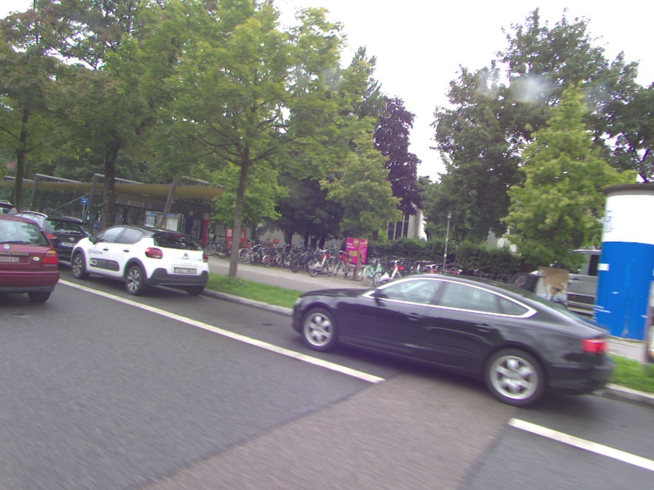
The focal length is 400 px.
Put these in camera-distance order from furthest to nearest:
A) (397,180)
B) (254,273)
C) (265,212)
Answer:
(397,180), (265,212), (254,273)

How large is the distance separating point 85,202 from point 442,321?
32.1m

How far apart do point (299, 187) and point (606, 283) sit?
2108cm

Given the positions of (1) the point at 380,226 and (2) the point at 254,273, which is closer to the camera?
(2) the point at 254,273

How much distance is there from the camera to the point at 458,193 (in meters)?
24.5

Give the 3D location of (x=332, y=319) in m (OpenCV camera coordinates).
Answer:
(0.09, 1.07, 5.96)

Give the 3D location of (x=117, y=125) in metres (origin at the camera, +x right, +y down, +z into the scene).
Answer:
(-7.12, -3.93, 14.43)

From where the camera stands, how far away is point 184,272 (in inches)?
369

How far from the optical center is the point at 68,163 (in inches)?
1791

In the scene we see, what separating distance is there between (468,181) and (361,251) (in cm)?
772

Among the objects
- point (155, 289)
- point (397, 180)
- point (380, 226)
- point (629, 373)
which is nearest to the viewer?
point (629, 373)

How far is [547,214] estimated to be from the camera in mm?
11941

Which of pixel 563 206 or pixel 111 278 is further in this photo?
pixel 563 206

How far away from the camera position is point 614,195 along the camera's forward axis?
398 inches

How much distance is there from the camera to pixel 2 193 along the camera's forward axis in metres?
44.3

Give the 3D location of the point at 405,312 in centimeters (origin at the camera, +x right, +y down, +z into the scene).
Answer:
(104, 86, 525)

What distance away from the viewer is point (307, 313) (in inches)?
248

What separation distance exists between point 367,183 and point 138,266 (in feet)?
29.7

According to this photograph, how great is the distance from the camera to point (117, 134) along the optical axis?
635 inches

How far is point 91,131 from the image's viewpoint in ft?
44.3

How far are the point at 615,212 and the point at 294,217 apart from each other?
2168cm

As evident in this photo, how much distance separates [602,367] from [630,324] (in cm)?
696

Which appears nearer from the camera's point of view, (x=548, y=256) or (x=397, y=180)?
(x=548, y=256)
